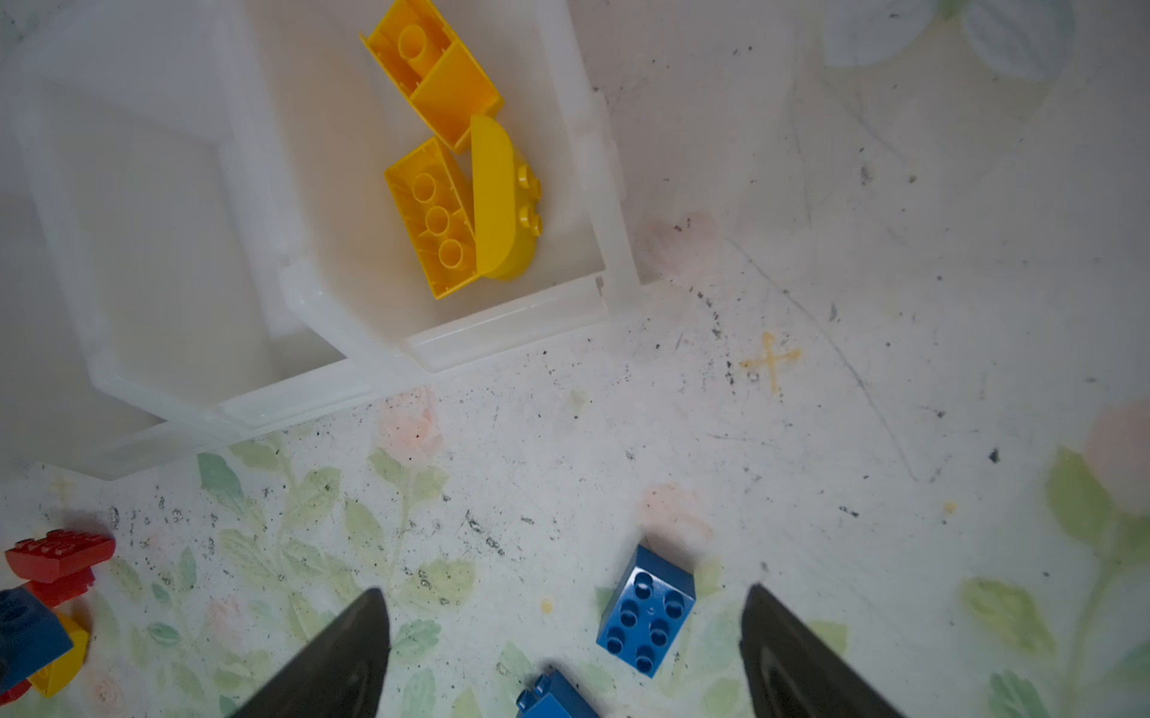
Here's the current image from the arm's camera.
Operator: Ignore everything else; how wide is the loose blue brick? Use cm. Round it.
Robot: approximately 3 cm
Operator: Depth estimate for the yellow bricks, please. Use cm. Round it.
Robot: approximately 20 cm
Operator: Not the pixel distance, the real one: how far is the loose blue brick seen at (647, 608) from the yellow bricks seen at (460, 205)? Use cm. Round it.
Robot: approximately 21 cm
